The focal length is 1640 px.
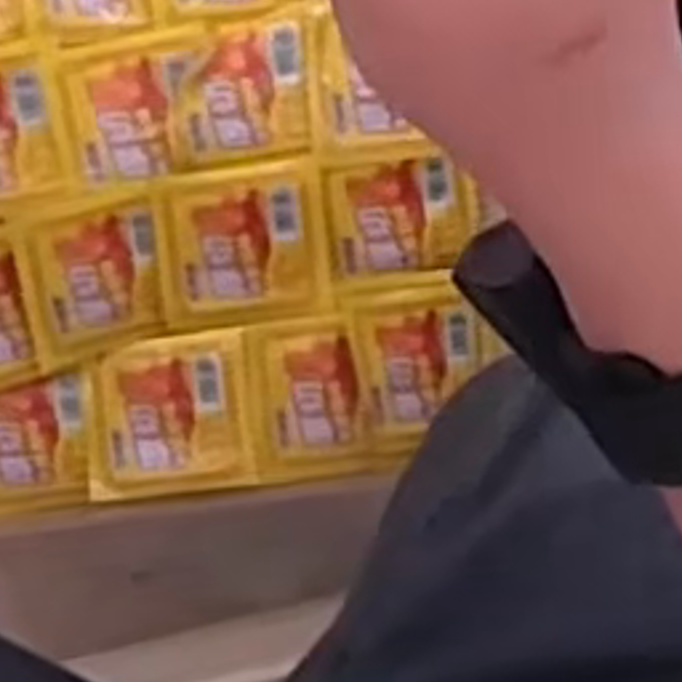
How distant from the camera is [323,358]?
0.70m

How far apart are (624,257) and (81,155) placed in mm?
367

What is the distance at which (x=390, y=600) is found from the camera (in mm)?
530

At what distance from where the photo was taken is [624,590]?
0.51 metres

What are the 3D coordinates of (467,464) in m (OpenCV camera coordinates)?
(0.043, 0.043, 0.568)

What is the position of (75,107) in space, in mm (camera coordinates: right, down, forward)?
(-108, -94, 667)

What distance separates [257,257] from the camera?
0.69m

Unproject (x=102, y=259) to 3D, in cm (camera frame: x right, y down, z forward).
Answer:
(-9.9, -3.3, 67.8)

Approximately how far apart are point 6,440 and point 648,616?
0.994ft

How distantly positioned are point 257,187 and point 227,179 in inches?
0.53

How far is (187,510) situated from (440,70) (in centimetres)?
41.6

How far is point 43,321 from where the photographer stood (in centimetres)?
67.5

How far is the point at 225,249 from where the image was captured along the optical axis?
68.5cm

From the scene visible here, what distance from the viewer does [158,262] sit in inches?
26.96

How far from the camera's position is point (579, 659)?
0.51m

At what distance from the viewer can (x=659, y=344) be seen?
1.170 ft
